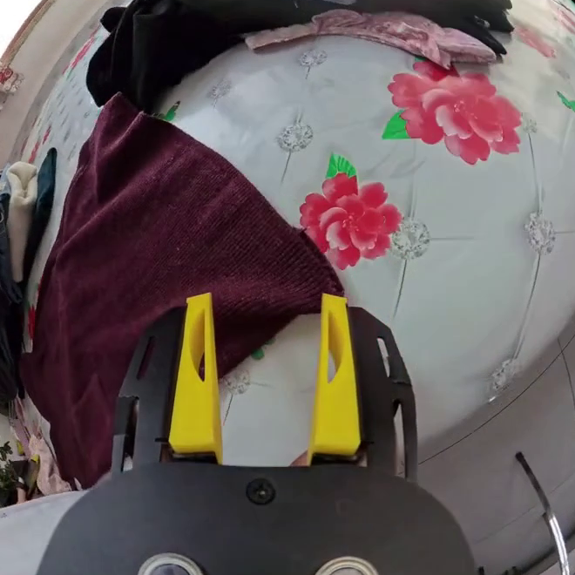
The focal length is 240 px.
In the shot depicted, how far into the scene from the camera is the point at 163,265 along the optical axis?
0.284 meters

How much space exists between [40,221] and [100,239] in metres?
0.482

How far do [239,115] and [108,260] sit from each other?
11.49 inches

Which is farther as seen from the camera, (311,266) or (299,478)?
(311,266)

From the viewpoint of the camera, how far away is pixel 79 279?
0.333 metres

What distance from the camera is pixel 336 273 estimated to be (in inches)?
9.32

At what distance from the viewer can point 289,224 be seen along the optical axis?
254mm

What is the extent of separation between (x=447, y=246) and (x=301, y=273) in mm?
141

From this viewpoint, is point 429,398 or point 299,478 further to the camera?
point 429,398

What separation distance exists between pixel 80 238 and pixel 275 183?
35.3 cm

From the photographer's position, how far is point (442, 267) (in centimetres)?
20.3

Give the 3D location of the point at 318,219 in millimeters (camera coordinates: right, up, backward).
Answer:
(32, 68, -244)

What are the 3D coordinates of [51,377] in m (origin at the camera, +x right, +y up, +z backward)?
(-0.605, -0.230, -0.411)

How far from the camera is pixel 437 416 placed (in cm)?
19.6

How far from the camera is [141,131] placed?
0.283 meters

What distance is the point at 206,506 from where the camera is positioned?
3.7 cm

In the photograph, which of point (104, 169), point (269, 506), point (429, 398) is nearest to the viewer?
point (269, 506)

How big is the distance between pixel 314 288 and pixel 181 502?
0.663 feet

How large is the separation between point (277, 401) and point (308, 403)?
3.5 centimetres

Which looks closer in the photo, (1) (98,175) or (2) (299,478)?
(2) (299,478)

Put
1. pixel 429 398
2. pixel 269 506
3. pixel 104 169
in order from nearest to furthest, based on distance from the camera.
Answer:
pixel 269 506 → pixel 429 398 → pixel 104 169

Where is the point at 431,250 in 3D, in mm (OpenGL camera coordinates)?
(135, 35, -207)

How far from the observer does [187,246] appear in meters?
0.272
